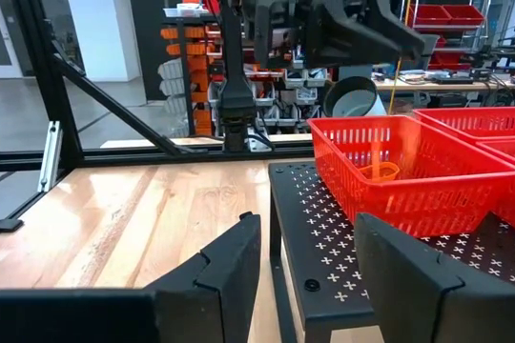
**Question:** Say whether the black perforated stand at (x=495, y=251) is left of the gripper.
a) No
b) Yes
**Answer:** a) No

**Question:** How far forward is the black perforated stand at (x=495, y=251), measured from the fingertips along where the gripper points?
a) 14.7 cm
b) 8.5 cm
**Answer:** b) 8.5 cm

